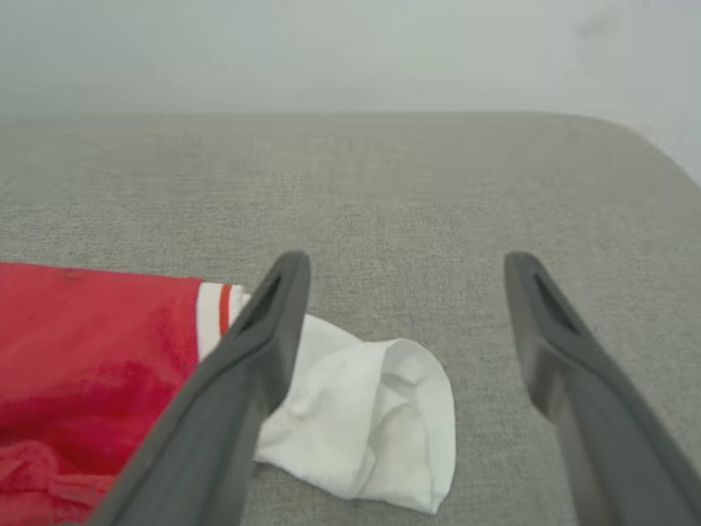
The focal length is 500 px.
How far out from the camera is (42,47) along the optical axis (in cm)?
52.2

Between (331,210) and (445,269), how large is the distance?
0.080m

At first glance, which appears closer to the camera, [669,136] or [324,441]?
[324,441]

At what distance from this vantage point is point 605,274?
0.267 metres

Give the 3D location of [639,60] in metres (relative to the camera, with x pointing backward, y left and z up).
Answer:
(-0.552, -0.353, 0.248)

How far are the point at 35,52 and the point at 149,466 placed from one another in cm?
60.0

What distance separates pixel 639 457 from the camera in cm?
6.1

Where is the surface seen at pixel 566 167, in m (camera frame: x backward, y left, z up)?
(-0.348, -0.162, 0.072)

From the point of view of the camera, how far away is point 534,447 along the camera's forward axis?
0.197 metres

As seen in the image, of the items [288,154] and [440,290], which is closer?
[440,290]

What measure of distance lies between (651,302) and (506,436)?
0.124 m

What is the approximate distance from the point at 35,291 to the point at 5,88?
0.457 m

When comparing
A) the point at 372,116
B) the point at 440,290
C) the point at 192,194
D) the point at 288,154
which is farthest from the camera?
the point at 372,116

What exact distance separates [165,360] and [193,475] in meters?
0.129

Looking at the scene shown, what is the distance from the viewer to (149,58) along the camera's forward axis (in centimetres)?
53.3

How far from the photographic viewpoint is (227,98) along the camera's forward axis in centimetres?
56.6

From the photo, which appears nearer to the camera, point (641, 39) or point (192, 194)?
point (192, 194)

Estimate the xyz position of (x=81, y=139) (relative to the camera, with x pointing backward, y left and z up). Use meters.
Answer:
(-0.364, 0.191, 0.089)

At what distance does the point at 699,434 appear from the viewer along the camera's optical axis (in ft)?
0.663

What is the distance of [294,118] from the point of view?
395mm

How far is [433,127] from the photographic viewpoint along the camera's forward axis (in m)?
0.387

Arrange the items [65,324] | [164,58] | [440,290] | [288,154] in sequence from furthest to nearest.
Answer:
[164,58] → [288,154] → [440,290] → [65,324]

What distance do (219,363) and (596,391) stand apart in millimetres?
60
